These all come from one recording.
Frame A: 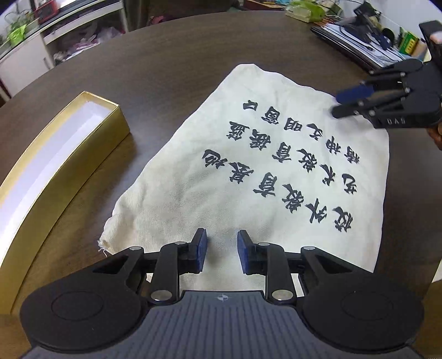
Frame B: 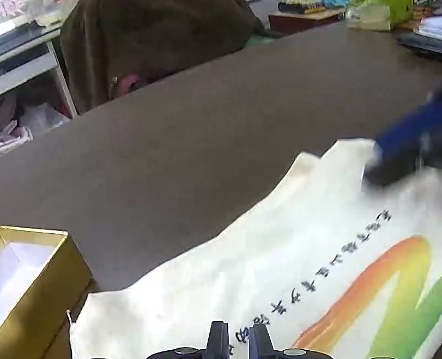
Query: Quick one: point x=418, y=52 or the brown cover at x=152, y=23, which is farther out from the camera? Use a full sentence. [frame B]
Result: As for the brown cover at x=152, y=23 and point x=418, y=52, the farther away is the brown cover at x=152, y=23.
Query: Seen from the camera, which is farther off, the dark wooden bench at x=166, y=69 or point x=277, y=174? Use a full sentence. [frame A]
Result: Between the dark wooden bench at x=166, y=69 and point x=277, y=174, the more distant from the lens is the dark wooden bench at x=166, y=69.
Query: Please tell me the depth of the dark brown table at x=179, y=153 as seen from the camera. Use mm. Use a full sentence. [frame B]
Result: The dark brown table at x=179, y=153 appears at a camera distance of 420 millimeters.
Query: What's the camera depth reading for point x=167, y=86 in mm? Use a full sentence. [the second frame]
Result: The estimated depth of point x=167, y=86 from the camera is 624 millimeters.
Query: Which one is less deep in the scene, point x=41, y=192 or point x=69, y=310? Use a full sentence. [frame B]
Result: In the comparison between point x=41, y=192 and point x=69, y=310, the closer to the camera is point x=69, y=310.
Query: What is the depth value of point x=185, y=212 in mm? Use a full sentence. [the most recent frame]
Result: The distance between the camera and point x=185, y=212 comes out to 328 millimeters.
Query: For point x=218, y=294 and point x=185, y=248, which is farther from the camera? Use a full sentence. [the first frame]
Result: Comparing point x=185, y=248 and point x=218, y=294, the more distant object is point x=185, y=248.
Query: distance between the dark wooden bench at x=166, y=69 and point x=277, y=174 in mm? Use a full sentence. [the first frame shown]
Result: The direct distance between the dark wooden bench at x=166, y=69 and point x=277, y=174 works out to 253 millimeters.
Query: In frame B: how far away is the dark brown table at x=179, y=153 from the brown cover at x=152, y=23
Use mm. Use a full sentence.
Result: The distance of the brown cover at x=152, y=23 from the dark brown table at x=179, y=153 is about 894 millimeters.
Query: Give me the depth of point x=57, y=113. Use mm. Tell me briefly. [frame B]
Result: Point x=57, y=113 lies at roughly 1650 millimeters from the camera.
